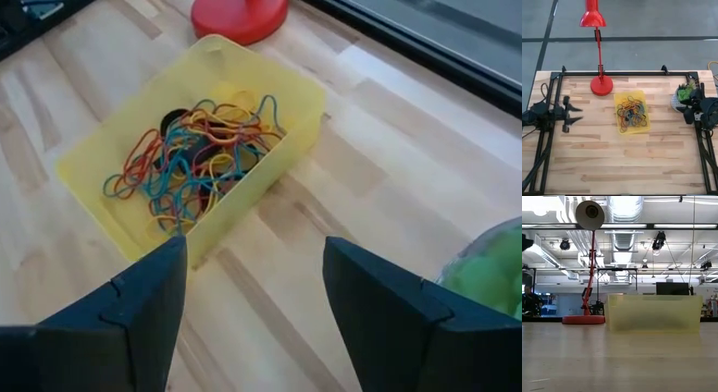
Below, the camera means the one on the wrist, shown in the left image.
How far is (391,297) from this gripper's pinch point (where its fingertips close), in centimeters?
4.3

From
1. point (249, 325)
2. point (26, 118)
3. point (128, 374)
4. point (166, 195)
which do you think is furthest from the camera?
point (26, 118)

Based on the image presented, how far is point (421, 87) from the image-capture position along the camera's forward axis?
0.429m

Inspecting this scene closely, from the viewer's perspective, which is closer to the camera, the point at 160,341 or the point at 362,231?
the point at 160,341

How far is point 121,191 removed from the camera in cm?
41.3

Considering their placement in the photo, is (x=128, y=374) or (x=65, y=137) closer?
(x=128, y=374)

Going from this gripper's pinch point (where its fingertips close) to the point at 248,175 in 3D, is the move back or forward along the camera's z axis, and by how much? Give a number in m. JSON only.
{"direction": "forward", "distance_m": 0.224}

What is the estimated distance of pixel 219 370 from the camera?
31.1cm

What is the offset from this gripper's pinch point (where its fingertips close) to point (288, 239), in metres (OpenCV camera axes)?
(0.027, 0.025, 0.253)

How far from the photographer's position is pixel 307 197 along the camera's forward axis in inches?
15.02

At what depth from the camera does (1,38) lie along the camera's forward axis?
60.1 cm

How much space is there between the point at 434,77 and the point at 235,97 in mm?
239

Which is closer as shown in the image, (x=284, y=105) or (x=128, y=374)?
(x=128, y=374)

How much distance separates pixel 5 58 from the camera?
1.946ft

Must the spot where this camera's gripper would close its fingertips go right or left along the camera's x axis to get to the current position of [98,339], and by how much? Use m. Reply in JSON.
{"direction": "left", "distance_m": 0.023}

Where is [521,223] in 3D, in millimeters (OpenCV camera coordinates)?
(128, 14, 186)

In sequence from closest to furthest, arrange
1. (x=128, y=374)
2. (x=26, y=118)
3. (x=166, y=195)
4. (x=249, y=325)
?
(x=128, y=374)
(x=249, y=325)
(x=166, y=195)
(x=26, y=118)

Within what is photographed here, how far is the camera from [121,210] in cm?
40.5

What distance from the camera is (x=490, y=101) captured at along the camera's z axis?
0.405m

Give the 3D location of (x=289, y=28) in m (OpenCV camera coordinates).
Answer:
(0.040, -0.240, 0.512)

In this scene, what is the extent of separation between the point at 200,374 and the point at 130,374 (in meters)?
0.285

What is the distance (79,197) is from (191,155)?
0.142 meters

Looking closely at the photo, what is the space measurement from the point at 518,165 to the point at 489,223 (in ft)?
0.240

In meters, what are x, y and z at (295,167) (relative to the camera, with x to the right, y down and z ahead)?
(0.038, -0.032, 0.402)

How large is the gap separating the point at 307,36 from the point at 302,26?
0.076ft

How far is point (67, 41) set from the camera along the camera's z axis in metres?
0.587

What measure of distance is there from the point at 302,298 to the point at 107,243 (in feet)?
0.732
